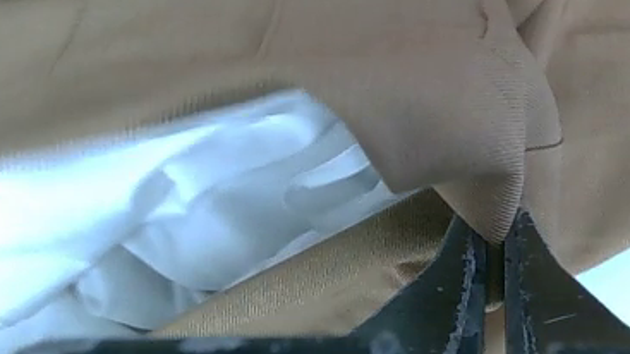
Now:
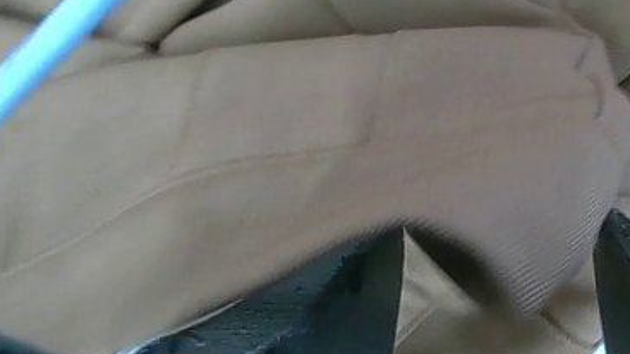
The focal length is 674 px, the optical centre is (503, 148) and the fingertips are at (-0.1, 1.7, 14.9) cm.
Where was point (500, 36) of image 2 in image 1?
out of view
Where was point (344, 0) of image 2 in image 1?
out of view
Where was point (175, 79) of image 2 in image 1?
[55, 11]
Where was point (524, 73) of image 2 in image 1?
[418, 7]
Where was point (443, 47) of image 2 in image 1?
out of view
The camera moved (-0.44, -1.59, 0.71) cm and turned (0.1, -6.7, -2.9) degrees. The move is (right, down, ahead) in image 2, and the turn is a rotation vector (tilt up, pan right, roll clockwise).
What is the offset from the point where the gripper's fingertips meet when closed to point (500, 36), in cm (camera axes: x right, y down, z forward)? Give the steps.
Same point in image 1: out of view, so can't triangulate
Depth by eye ~ 15.3 cm
Right of the camera = (x - centre x) * depth / focal length = (500 - 503) * 15.3 / 674 = -0.1 cm
Down from the camera = (y - centre y) * depth / focal length = (36 - 148) * 15.3 / 674 = -2.5 cm
From the fingertips = (right, down, depth) - fingertips = (-0.1, -2.5, 15.3) - (-0.1, 1.7, 14.9) = (0.0, -4.2, 0.4) cm
Would the fingertips close on that exact spot? no
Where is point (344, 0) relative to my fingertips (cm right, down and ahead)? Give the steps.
Same point in image 1: out of view, so can't triangulate
Depth by eye ~ 17.1 cm
Right of the camera = (x - centre x) * depth / focal length = (344 - 503) * 17.1 / 674 = -4.0 cm
Down from the camera = (y - centre y) * depth / focal length = (0 - 148) * 17.1 / 674 = -3.8 cm
From the fingertips = (right, down, depth) - fingertips = (-4.0, -3.8, 17.1) - (-0.1, 1.7, 14.9) = (-3.9, -5.5, 2.2) cm
Would the fingertips close on that exact spot? no
